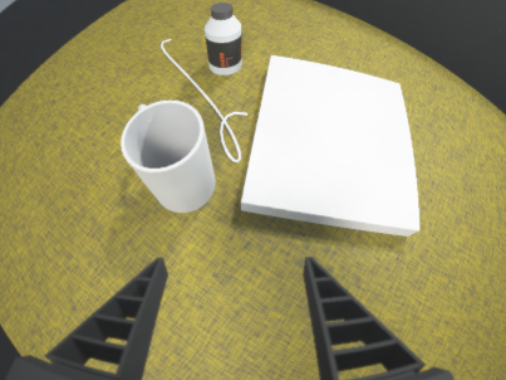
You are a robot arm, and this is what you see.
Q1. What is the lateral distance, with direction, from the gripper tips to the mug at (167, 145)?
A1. 3 inches left

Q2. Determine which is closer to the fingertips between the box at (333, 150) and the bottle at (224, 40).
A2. The box

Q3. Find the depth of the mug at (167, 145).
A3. About 12 inches

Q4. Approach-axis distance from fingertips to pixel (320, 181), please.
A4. About 7 inches

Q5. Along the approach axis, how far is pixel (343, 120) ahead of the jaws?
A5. About 9 inches

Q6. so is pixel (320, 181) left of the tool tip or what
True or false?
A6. False

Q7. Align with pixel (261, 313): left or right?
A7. Right

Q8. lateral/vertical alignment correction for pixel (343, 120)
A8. 5 inches right, 1 inch up

